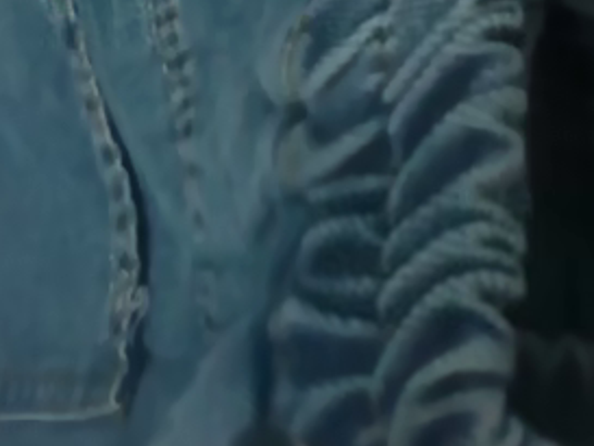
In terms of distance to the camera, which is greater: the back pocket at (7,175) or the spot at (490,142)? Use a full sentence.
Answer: Of the back pocket at (7,175) and the spot at (490,142), the more distant from the viewpoint is the back pocket at (7,175).
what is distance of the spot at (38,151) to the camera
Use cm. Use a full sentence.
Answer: The spot at (38,151) lies at roughly 28.3 cm from the camera.
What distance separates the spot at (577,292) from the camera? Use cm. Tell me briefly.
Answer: The depth of the spot at (577,292) is 18.0 cm.
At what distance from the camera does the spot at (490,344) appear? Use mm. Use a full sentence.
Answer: In this image, the depth of the spot at (490,344) is roughly 129 mm.
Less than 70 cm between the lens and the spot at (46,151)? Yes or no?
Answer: Yes
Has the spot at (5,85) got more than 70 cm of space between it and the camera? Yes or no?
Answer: No
